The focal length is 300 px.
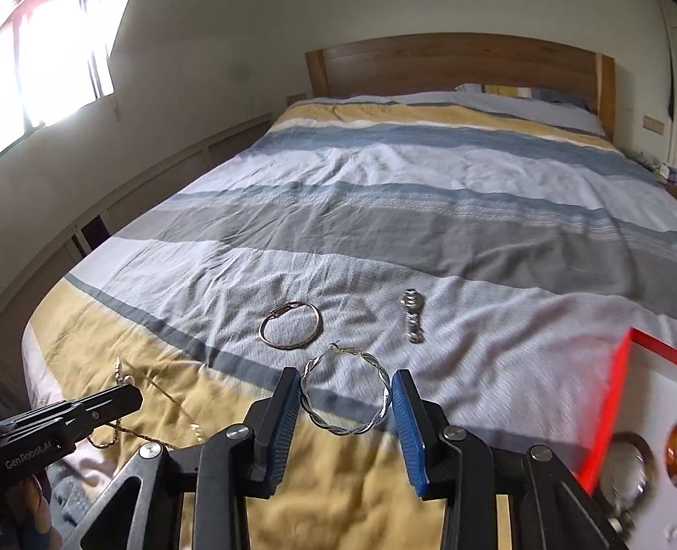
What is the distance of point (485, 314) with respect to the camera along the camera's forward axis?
10.91 inches

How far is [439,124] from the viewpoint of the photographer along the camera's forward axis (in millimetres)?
1016

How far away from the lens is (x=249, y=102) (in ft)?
5.907

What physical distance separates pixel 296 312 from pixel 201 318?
132 millimetres

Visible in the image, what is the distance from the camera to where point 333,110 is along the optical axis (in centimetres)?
132.2

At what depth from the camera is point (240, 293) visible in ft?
1.231

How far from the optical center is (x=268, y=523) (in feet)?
0.502

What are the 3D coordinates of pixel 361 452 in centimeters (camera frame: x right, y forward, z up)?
(1.7, 19.8, -13.5)

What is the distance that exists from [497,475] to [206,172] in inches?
76.61

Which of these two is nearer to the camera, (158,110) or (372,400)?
(372,400)

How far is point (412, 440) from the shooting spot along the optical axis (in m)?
0.077

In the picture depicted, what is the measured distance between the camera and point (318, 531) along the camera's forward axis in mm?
150

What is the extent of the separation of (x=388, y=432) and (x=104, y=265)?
2.455 ft

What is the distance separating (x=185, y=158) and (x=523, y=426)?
187.2 centimetres

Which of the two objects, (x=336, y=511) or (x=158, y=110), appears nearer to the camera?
(x=336, y=511)

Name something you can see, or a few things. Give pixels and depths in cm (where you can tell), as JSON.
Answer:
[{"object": "twisted hoop", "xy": [346, 392]}, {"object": "wooden headboard", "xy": [460, 65], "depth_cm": 121.1}]

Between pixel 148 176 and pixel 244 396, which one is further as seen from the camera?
pixel 148 176

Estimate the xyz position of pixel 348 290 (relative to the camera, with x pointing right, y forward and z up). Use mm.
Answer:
(12, 348, -18)
